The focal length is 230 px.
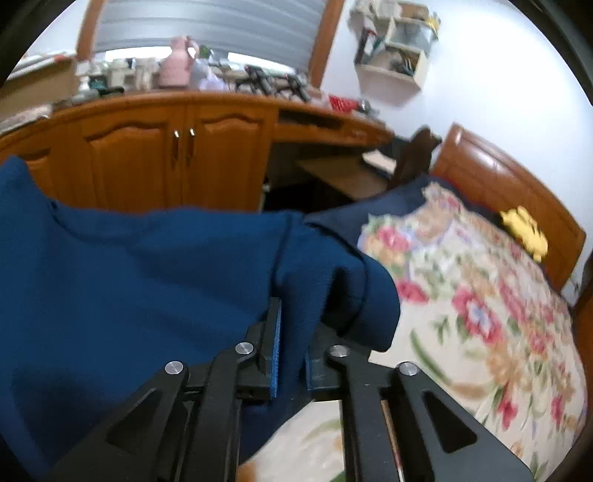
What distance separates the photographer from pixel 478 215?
1001 mm

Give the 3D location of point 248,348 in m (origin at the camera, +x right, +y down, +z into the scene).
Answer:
(-0.015, 0.038, 0.078)

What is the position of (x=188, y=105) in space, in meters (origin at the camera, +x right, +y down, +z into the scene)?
(-0.313, -0.432, 0.560)

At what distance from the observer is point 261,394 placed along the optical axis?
0.06m

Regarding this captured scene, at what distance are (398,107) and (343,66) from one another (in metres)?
0.56

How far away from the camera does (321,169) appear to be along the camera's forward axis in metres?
1.12

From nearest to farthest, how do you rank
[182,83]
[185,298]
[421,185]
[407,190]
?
[185,298] < [182,83] < [407,190] < [421,185]

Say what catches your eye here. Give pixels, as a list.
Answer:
- wooden headboard [512, 185]
- floral bedspread [482, 315]
- yellow plush toy [526, 230]

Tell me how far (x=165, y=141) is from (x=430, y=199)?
1.20 m

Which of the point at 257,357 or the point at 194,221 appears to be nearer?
the point at 257,357

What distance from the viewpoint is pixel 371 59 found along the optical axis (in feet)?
4.18

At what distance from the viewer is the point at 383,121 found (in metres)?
1.63

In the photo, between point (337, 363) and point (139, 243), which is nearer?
point (337, 363)

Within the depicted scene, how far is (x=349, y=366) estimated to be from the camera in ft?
0.22

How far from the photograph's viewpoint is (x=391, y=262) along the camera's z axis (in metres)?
0.49

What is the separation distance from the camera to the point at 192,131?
626 mm

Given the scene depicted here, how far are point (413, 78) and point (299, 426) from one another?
1.91 meters

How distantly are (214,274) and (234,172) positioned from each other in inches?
31.95
